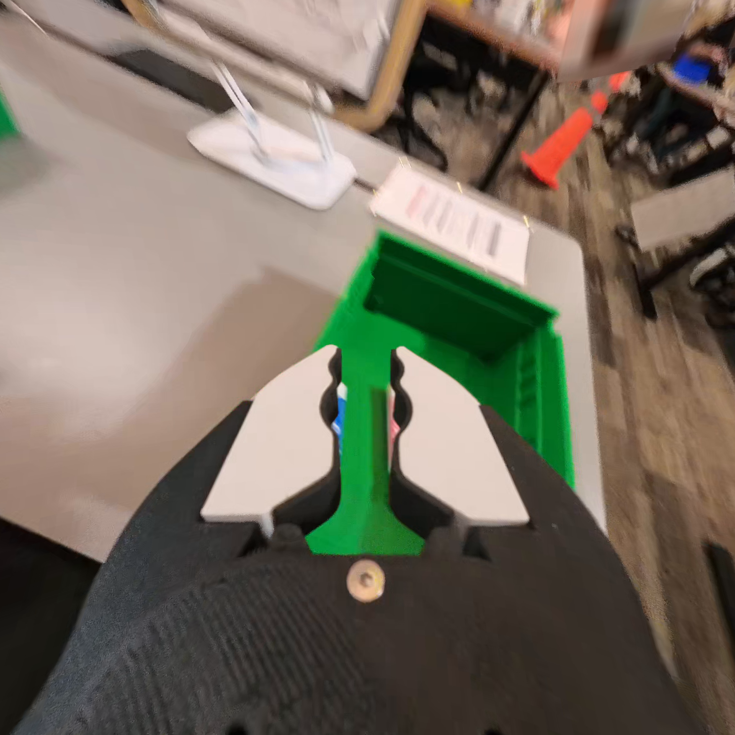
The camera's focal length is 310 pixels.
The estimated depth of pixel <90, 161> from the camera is 0.401 metres.
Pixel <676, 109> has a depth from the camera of 3.041 metres.
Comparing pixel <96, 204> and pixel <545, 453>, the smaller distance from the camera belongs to pixel <545, 453>.
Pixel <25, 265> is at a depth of 0.309 metres.
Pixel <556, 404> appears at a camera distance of 0.274 metres.
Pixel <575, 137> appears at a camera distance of 2.286 metres.
